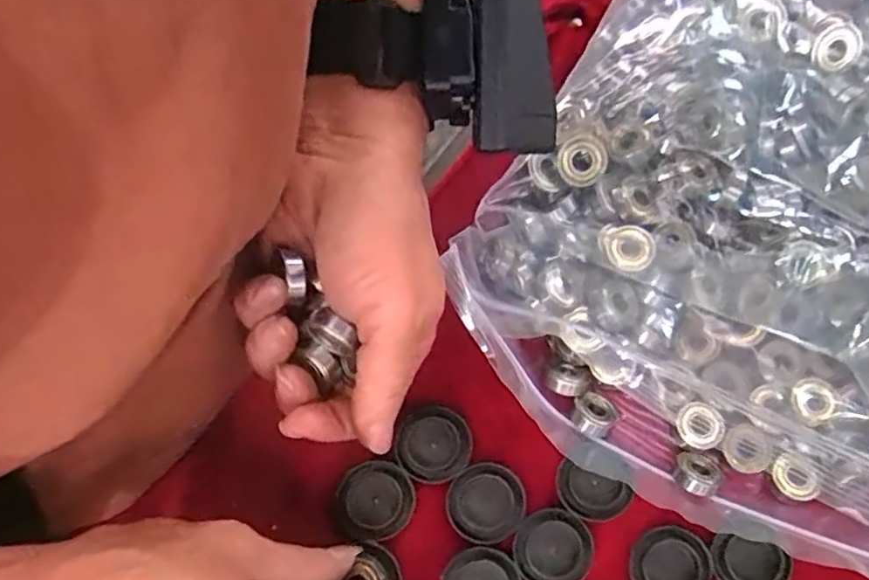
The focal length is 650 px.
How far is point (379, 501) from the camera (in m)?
0.272
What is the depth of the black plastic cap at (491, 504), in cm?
27.8
